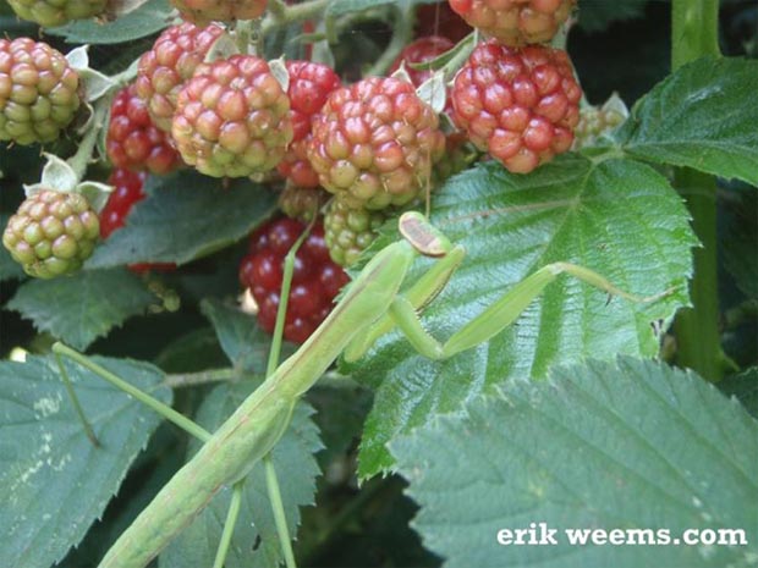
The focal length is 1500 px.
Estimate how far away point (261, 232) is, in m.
0.281
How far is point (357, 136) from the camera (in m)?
0.233
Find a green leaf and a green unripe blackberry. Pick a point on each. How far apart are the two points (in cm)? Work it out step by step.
Green leaf: pixel (515, 248), depth ≈ 24.3 cm
Green unripe blackberry: pixel (350, 231), depth ≈ 25.0 cm
Gap in the image plane ≈ 2.7 cm
Depth gap = 25.0 − 24.3 = 0.7 cm
Straight-line distance = √(gap in the image plane² + depth gap²) = √(2.7² + 0.7²) = 2.8 cm
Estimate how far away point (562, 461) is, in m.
0.210
